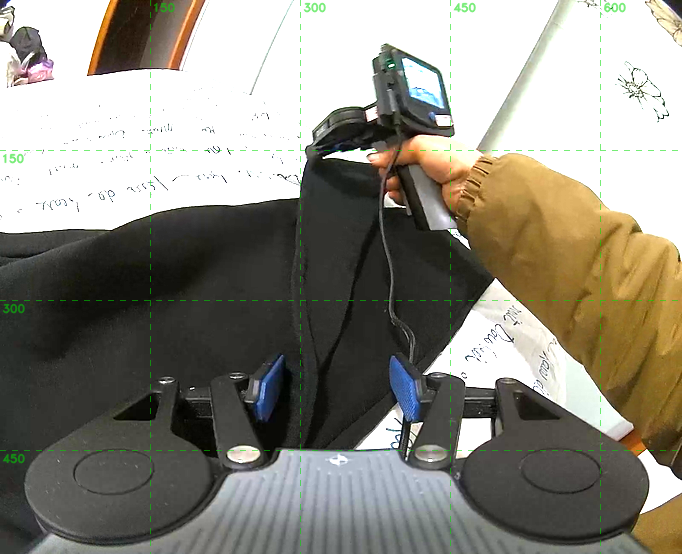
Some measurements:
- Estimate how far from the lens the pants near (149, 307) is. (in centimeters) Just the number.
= 14.2
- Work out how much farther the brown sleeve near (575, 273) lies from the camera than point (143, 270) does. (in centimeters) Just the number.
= 2.9
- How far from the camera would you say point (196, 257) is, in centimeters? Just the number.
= 17.3
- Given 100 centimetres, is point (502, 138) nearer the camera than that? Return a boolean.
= True
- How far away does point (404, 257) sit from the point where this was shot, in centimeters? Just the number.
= 28.1
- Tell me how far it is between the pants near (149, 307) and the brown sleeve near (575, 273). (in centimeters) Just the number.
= 25.7
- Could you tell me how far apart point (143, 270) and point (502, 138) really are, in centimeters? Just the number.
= 67.9
